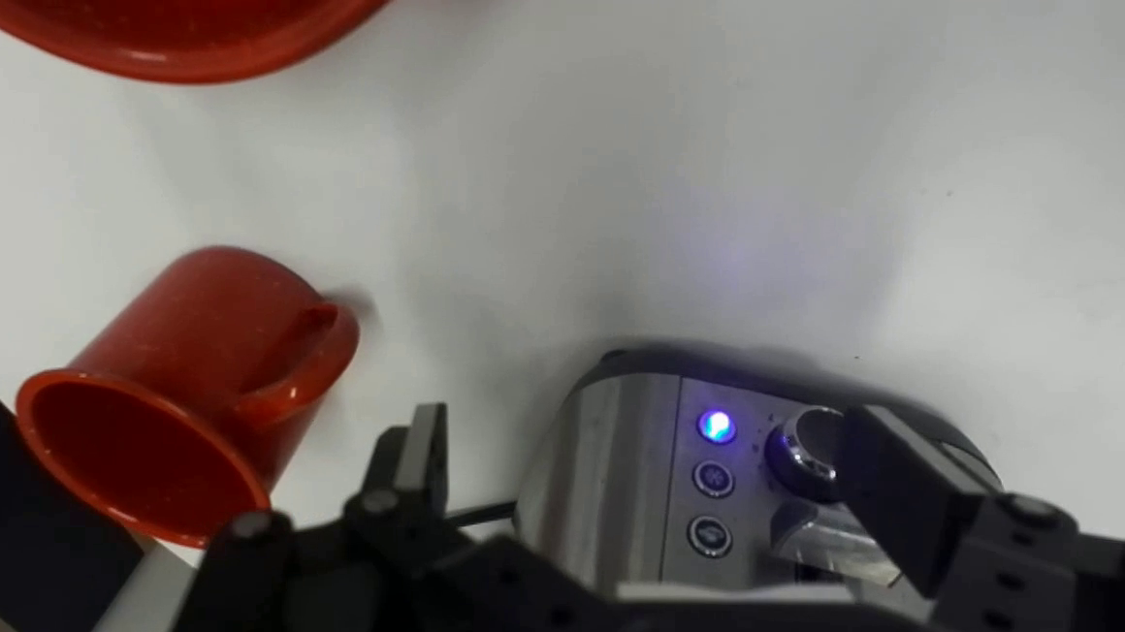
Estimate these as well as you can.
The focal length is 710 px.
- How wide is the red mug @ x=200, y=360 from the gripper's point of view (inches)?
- About 2.8 inches
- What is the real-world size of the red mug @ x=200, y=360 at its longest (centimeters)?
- About 11.2 centimeters
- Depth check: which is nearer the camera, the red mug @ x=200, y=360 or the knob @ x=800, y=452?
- The knob
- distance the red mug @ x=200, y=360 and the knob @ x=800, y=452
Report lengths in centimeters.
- About 17.9 centimeters
